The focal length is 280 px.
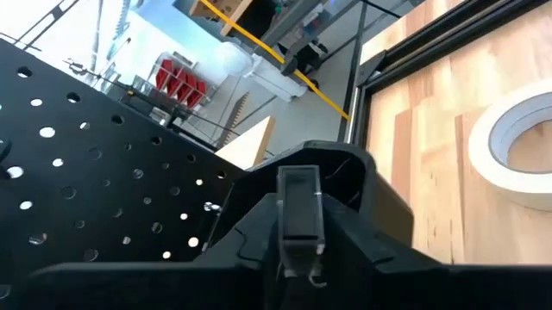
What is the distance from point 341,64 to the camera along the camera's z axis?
8.414ft

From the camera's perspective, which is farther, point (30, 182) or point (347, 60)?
point (347, 60)

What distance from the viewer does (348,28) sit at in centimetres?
284.1

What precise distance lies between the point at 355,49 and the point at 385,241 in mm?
2693

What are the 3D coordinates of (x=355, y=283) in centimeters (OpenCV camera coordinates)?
(1.9, 3.2, 6.9)

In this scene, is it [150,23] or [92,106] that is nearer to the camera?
[92,106]

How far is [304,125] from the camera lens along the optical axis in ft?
8.765

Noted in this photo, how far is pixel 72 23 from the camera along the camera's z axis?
3145 mm

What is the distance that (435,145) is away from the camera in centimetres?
35.5

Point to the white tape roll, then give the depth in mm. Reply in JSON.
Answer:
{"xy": [517, 146], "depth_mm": 277}

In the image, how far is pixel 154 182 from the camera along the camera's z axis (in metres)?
0.187

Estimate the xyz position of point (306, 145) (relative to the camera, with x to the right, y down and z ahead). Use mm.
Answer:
(14, -6, 141)

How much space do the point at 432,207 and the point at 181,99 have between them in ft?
13.965

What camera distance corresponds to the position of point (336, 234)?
8.0 centimetres

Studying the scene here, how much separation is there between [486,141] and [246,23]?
2.486m

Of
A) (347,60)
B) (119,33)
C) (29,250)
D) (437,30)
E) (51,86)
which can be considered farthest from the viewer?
(119,33)

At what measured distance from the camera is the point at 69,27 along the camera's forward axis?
3.124 metres

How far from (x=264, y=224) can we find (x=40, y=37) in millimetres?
3967
